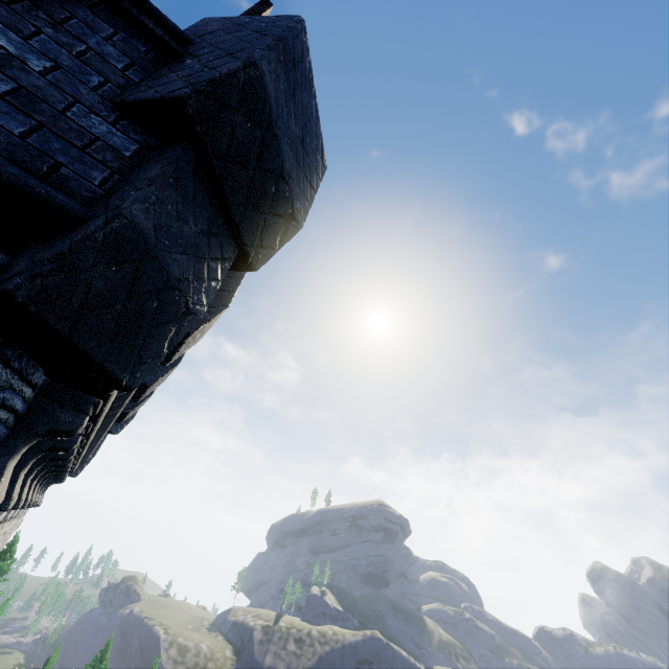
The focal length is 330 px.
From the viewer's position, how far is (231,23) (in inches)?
119

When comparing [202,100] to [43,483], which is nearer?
[202,100]

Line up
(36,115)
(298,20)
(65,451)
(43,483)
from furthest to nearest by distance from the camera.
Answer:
(43,483)
(65,451)
(298,20)
(36,115)

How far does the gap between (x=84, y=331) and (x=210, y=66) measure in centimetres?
188

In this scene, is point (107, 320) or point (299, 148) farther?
point (299, 148)

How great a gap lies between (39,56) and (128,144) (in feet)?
1.99

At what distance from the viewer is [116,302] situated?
1.81m

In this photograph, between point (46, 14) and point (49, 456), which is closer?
point (46, 14)

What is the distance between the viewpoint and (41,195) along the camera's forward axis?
5.16 ft

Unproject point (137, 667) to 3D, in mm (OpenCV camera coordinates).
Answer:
(-47088, 79563, 79938)

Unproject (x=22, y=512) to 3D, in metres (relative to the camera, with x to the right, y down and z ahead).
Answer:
(-6.45, 3.69, 6.92)

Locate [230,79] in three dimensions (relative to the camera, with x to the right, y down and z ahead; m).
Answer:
(-0.66, -1.61, 2.11)

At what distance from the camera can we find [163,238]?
1.97m

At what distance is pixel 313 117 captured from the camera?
330 cm

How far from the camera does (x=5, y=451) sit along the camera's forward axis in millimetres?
2127

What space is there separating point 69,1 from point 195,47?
782mm

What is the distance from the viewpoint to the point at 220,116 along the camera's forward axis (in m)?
2.14

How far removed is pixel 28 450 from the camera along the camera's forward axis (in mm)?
2914

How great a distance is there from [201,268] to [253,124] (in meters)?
1.08

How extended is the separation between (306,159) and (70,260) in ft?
7.73

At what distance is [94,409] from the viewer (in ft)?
8.29

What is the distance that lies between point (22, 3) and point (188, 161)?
122 cm

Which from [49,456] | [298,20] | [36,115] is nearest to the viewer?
[36,115]
